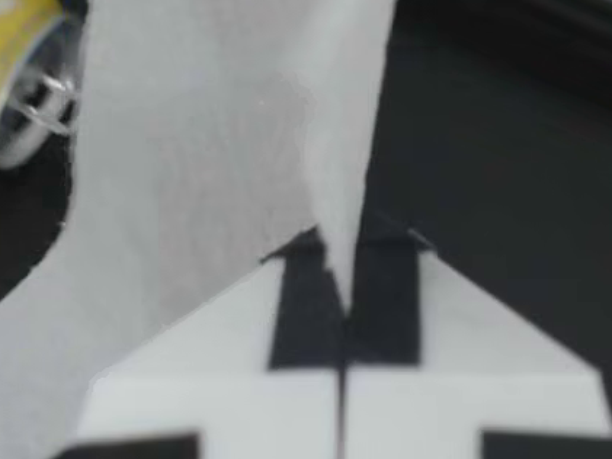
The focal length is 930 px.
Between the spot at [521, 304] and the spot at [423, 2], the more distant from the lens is the spot at [423, 2].
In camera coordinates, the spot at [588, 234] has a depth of 13.9in.
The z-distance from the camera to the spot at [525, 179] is 14.3in.
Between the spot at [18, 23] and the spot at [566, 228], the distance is 8.2in.
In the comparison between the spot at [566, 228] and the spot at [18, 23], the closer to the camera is the spot at [18, 23].
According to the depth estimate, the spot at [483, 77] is 15.4in from the camera.
